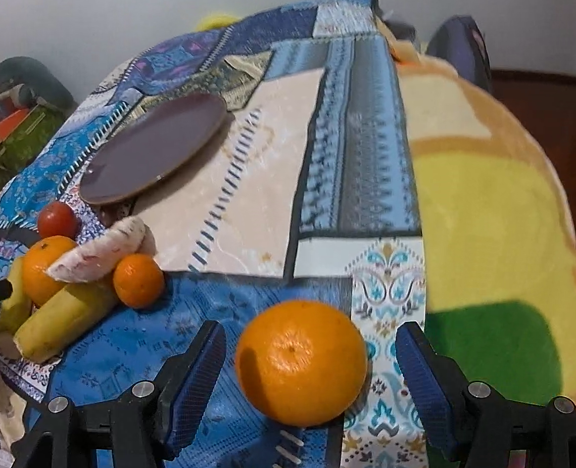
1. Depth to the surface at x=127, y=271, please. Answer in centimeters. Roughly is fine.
19cm
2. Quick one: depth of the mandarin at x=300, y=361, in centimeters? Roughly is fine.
12cm
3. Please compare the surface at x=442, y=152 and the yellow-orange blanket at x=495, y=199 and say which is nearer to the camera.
the yellow-orange blanket at x=495, y=199
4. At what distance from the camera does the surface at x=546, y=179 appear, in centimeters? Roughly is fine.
23cm
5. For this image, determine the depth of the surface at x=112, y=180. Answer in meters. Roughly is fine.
0.31m
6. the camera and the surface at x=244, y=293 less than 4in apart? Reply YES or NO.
NO
